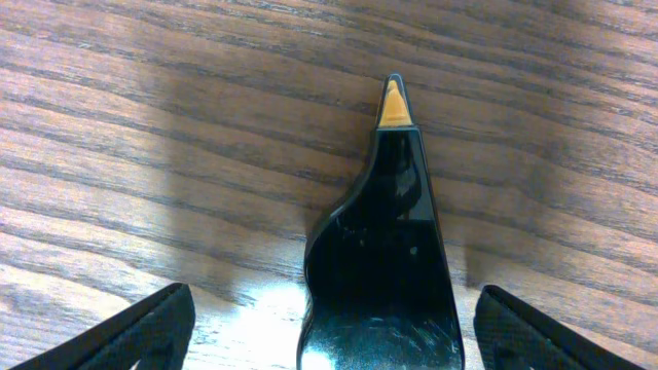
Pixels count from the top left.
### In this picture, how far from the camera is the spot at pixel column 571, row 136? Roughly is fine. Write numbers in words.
four inches

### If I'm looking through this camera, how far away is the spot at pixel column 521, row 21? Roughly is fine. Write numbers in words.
three inches

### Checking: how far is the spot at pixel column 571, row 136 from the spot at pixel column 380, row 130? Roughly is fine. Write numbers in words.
two inches

